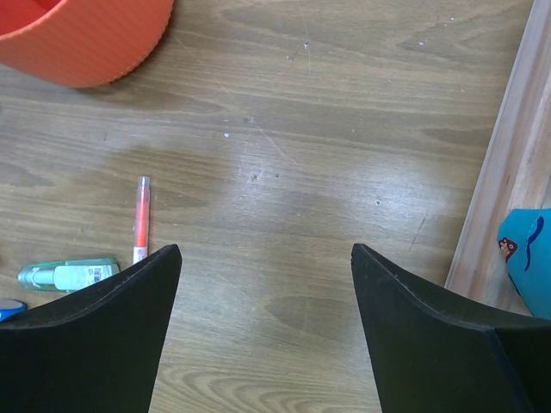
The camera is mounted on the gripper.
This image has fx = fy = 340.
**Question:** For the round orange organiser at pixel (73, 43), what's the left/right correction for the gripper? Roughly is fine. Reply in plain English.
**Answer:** Measured sideways from the fingers, the position of the round orange organiser is 10 centimeters to the left.

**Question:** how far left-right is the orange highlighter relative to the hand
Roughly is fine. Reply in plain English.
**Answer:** Taken left-right from the claw, the orange highlighter is located 10 centimeters to the left.

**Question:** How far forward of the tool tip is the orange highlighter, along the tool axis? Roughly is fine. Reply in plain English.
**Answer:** In the gripper's forward direction, the gap from the tips to the orange highlighter measures 9 centimeters.

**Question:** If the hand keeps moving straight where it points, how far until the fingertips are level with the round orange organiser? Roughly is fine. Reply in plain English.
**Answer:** The round orange organiser lies ahead of the gripper tips, along the gripper axis, by 11 centimeters.

